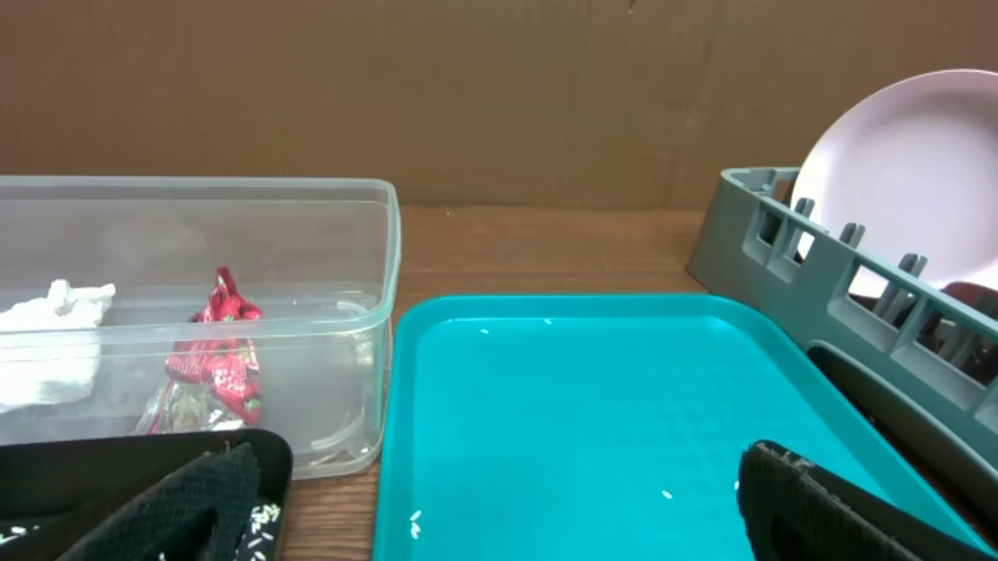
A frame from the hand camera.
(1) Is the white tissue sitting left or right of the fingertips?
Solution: Left
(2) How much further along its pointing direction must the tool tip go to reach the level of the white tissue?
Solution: ~10.5 cm
